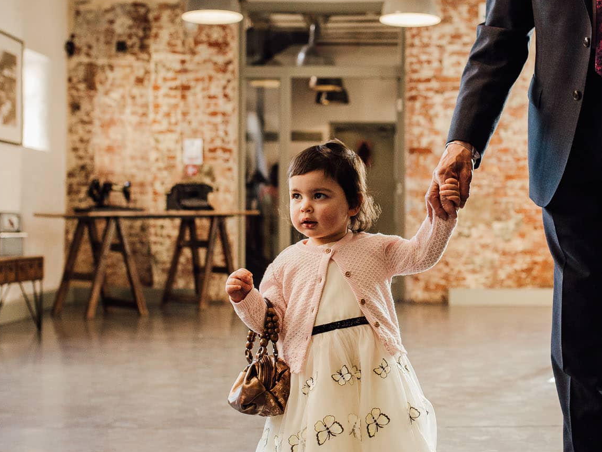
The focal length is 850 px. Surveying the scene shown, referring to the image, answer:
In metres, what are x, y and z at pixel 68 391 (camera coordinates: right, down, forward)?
(-1.06, 0.75, 3.92)

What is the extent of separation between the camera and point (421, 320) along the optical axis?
706 cm

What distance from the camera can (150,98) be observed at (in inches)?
350

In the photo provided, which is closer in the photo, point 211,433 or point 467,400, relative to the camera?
point 211,433

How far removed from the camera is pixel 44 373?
4397mm

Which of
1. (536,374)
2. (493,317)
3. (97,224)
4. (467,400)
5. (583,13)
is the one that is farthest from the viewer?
(97,224)

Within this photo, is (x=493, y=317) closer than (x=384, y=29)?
Yes

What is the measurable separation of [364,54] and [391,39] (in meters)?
0.33

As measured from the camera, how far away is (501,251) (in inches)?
343

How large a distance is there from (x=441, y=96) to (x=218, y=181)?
2478mm

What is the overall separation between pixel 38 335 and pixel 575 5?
16.5 ft

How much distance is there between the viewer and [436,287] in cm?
878

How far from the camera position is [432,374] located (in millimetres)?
4349

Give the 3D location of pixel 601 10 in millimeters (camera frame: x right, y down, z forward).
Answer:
(614, -440, 1724)

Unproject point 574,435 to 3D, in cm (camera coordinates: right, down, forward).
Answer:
(60, 46, 182)

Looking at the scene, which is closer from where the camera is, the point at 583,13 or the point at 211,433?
the point at 583,13

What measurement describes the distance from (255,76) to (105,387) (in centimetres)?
554

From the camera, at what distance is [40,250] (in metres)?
8.03

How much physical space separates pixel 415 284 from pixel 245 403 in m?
7.27

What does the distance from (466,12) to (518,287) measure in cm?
290

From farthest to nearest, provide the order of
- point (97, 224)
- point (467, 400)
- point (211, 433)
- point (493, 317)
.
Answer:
point (97, 224)
point (493, 317)
point (467, 400)
point (211, 433)

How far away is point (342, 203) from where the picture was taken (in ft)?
5.84

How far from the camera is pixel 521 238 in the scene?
28.6 ft
